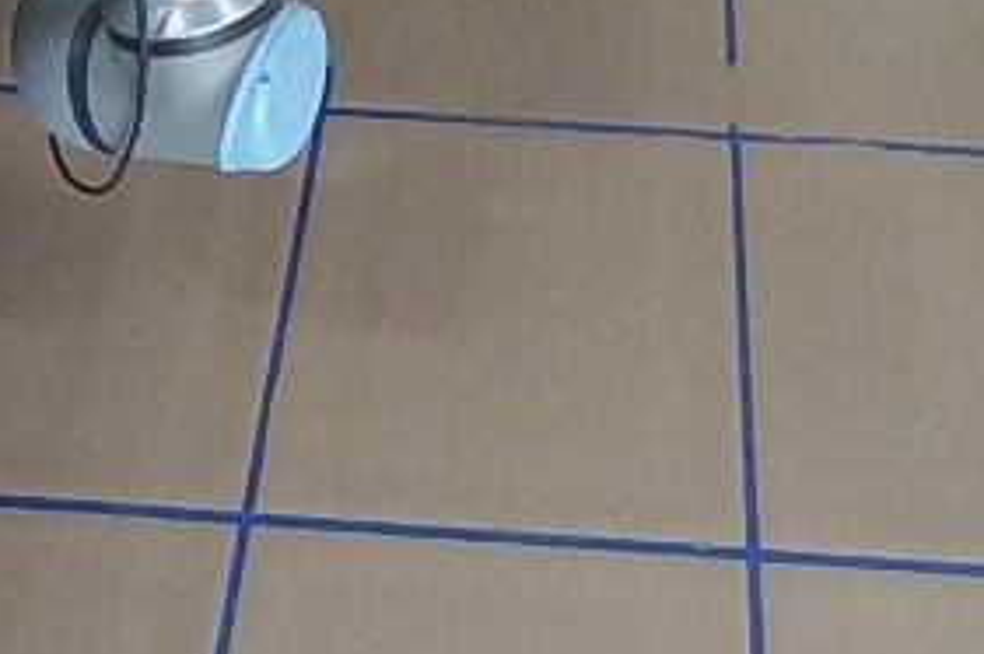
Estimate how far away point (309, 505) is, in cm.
103.0
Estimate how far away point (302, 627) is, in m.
0.974
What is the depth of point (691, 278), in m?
1.147
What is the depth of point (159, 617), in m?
0.979
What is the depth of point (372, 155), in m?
1.222
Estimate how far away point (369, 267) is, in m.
1.152
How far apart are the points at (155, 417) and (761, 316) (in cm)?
52.4
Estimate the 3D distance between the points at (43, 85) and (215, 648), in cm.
43.8
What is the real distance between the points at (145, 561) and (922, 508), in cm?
61.7
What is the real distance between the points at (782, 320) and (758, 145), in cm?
18.7
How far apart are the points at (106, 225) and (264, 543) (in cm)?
34.2
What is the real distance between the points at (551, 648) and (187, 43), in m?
0.521
